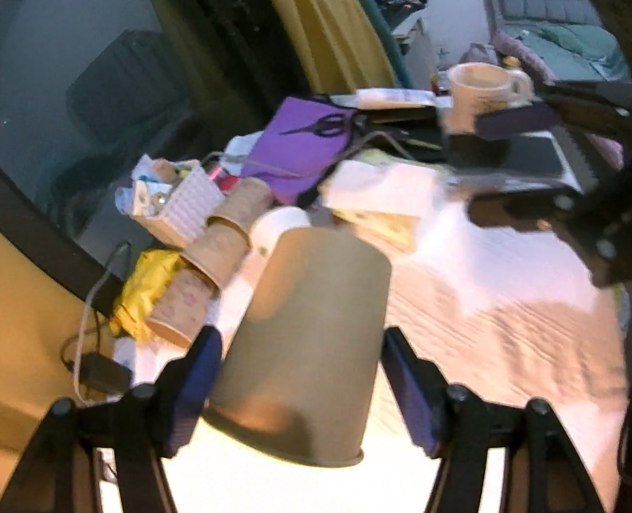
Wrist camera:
What is the distance between the camera and the spot at pixel (179,175) (inches)? A rough figure will do. Just the number.
Answer:
14
At what distance from the camera does the spot at pixel (545,157) appear (inches)? A rough figure will do. Just the number.
Answer:
11
quick q: the spot at pixel (350,93) under 90 in from the cam? True or false?
Answer:
true
Which is further into the scene, the spot at pixel (322,208) or the spot at pixel (414,323)?
Answer:
spot at pixel (322,208)
Between the spot at pixel (322,208) and the spot at pixel (545,157), how far is it (inches)? A rough figure will do. Just the number.
Answer:
12
